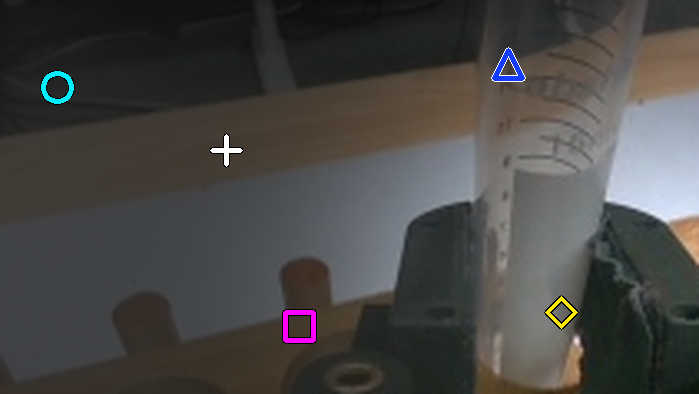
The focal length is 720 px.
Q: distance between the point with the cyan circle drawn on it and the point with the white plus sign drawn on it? The straight-line distance between the point with the cyan circle drawn on it and the point with the white plus sign drawn on it is 145.6 centimetres.
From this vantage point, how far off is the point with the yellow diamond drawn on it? The point with the yellow diamond drawn on it is at a depth of 8.8 centimetres.
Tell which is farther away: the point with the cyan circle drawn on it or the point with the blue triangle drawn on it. Of the two, the point with the cyan circle drawn on it and the point with the blue triangle drawn on it, the farther is the point with the cyan circle drawn on it.
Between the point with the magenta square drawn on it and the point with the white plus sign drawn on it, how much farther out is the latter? From the viewpoint, the point with the white plus sign drawn on it is farther than the point with the magenta square drawn on it by approximately 23.1 centimetres.
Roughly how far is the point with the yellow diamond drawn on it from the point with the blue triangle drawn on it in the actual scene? In the real scene, the point with the yellow diamond drawn on it and the point with the blue triangle drawn on it are separated by 3.4 centimetres, point to point.
